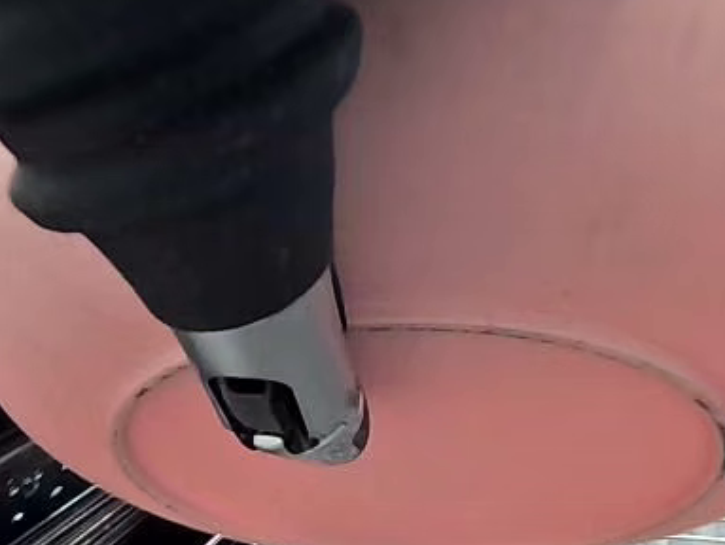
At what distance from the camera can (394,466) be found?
0.466ft

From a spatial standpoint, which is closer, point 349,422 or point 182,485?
point 349,422

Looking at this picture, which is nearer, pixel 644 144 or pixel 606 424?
pixel 644 144

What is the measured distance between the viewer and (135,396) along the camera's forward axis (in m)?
0.118

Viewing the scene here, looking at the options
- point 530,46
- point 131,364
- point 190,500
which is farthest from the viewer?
point 190,500

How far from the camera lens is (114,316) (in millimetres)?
104

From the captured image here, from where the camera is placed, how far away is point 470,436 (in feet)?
0.439

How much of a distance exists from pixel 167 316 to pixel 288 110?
0.033 metres

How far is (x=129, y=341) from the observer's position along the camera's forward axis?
107 millimetres

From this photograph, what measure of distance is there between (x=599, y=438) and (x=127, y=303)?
0.104 m

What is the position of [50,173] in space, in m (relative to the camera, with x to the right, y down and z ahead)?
(-0.032, -0.011, 0.057)

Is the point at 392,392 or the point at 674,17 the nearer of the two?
the point at 674,17

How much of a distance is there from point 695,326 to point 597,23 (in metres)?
0.051

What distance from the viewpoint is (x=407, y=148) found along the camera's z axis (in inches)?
3.38

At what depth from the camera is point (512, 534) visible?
17.2 centimetres

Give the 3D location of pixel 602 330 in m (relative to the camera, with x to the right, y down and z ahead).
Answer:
(0.038, 0.010, 0.101)

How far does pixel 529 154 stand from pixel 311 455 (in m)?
0.061

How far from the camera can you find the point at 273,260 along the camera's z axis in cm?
7.0

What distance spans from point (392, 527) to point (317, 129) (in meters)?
0.137

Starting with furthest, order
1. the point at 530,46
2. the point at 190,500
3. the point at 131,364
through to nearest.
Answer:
the point at 190,500, the point at 131,364, the point at 530,46

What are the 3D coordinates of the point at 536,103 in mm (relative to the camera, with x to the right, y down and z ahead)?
(21, -21, 83)

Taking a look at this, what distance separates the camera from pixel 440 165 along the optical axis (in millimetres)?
88

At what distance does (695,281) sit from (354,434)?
0.058m
